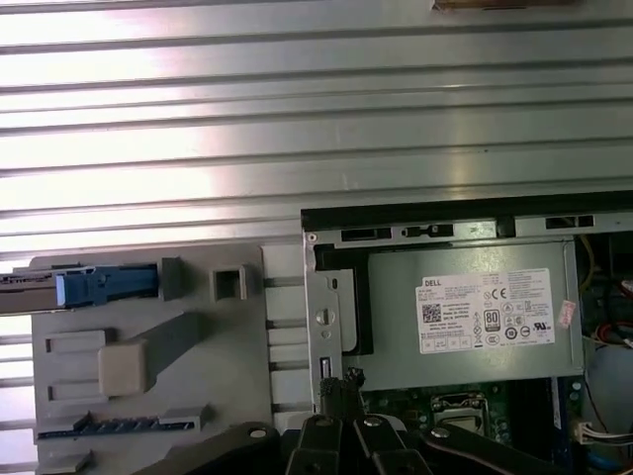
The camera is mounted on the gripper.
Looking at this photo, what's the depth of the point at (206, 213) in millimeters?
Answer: 374 millimeters
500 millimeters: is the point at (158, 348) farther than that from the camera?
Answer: no
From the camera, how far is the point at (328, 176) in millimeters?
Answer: 377 millimeters
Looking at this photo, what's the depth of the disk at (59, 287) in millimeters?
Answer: 208 millimeters
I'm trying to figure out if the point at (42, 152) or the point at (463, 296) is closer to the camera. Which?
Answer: the point at (463, 296)
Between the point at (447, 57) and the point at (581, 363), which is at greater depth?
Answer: the point at (447, 57)
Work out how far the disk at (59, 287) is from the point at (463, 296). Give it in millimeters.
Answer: 220 millimeters
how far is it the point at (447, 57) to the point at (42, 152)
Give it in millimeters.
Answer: 405 millimeters
